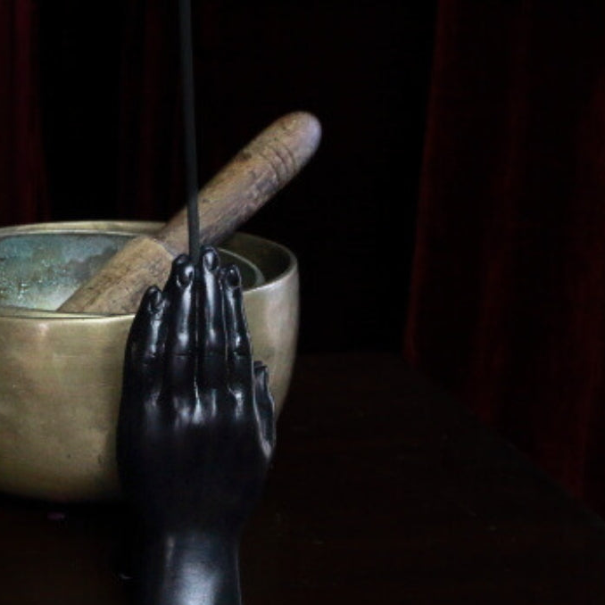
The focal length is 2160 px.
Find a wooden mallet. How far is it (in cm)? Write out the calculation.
Location: (212, 210)
Edge pixels: (61, 311), (318, 122)
Apparent span = √((318 - 61)² + (311 - 122)²) = 319 px
Actual span ≈ 11.8 cm
Depth = focal length × actual span / apparent span = 2160 × 11.8 / 319 = 79.9 cm
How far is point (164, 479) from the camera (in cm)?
67.7
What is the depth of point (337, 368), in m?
0.946
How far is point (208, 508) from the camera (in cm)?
68.2
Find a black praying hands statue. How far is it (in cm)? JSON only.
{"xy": [192, 446], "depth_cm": 67.2}
